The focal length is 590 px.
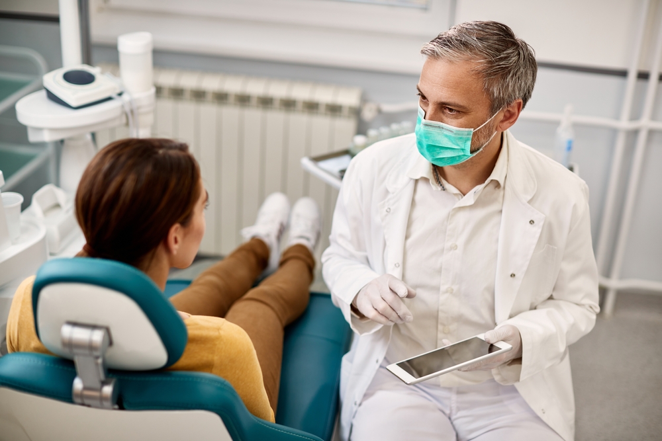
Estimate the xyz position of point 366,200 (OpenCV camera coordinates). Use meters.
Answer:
(0.08, -0.05, 1.40)

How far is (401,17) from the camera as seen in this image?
238 cm

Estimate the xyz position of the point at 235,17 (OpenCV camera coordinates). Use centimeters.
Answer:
(-39, -84, 242)

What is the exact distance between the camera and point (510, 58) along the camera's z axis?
46.6 inches

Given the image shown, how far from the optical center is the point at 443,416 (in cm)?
133

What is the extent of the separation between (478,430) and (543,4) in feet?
5.24

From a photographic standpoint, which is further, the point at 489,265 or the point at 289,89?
the point at 289,89

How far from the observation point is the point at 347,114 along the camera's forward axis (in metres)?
2.29

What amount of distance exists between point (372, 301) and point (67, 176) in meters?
1.02

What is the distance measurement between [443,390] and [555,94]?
1.44 m

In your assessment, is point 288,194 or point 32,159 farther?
point 288,194

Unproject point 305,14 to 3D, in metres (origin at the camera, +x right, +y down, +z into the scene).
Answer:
(-0.10, -0.84, 2.39)

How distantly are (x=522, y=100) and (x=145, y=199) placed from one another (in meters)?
0.85

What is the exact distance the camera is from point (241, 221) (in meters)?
2.56

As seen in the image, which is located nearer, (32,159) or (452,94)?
(452,94)

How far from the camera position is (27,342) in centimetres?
93

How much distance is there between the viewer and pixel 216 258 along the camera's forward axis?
2.73 meters

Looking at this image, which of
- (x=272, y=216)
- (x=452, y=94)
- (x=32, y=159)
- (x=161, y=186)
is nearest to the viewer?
(x=161, y=186)

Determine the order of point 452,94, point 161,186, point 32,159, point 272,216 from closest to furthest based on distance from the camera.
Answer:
point 161,186 < point 452,94 < point 32,159 < point 272,216

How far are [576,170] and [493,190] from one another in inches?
34.9

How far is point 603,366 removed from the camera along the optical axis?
2193 millimetres

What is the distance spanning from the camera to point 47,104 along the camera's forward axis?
1579mm

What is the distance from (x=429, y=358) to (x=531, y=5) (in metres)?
1.57
